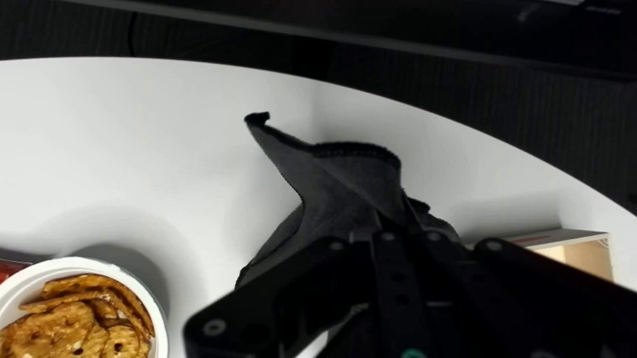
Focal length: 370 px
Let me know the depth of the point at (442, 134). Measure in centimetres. Roughly 40 cm.
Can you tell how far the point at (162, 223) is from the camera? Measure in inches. Roughly 14 in.
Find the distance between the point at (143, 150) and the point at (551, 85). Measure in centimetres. roughly 125 cm
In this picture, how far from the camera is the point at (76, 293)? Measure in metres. Somewhere near 0.33 m.
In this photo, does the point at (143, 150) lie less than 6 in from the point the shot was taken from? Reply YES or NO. NO.
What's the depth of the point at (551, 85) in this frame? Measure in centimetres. That's 117 cm.
